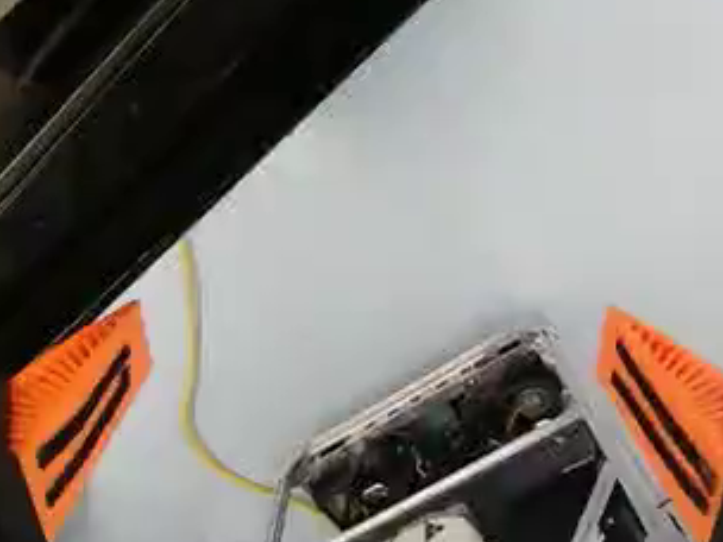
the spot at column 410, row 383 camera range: 108.1 centimeters.
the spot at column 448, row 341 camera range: 105.3 centimeters.
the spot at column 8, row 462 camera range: 12.0 centimeters.
